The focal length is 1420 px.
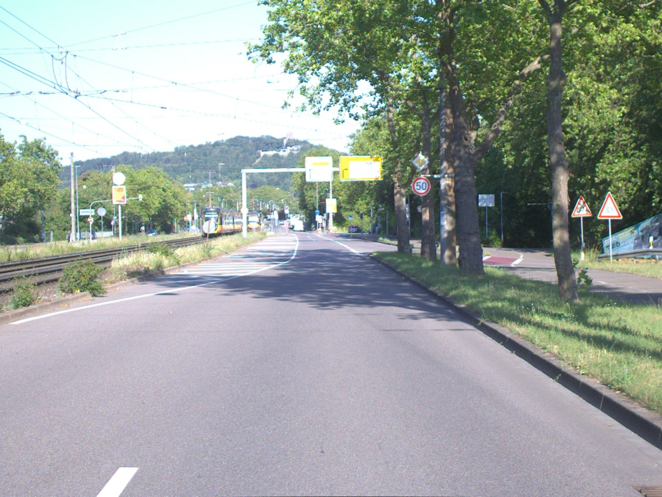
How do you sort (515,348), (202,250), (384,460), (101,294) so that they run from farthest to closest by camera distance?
1. (202,250)
2. (101,294)
3. (515,348)
4. (384,460)

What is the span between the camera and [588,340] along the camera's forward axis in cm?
1620

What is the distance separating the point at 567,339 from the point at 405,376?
2573 mm

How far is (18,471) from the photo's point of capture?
28.8 feet

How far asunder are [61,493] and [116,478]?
1.63 feet

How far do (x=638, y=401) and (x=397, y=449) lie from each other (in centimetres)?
261

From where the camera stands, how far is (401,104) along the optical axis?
195 ft

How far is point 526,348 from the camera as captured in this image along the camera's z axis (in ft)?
56.3

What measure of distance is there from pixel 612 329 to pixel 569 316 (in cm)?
244

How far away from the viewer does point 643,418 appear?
34.9ft

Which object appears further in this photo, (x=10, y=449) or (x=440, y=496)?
(x=10, y=449)

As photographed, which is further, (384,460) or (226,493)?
(384,460)

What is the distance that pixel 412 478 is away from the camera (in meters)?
8.64

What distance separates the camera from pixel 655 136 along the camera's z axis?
6815 centimetres

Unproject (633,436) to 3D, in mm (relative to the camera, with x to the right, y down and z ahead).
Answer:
(2249, 1390, 10538)

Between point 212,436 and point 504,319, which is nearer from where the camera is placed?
point 212,436

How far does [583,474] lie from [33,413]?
4.74 metres

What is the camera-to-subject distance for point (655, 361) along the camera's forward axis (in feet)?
43.9

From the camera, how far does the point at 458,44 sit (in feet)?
116

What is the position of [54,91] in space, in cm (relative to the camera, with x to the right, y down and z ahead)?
(-893, -503, 4586)

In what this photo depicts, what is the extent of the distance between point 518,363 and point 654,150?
56.3 meters

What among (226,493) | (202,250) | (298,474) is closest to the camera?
(226,493)

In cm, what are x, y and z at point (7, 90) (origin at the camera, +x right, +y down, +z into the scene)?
(-1044, -505, 4576)
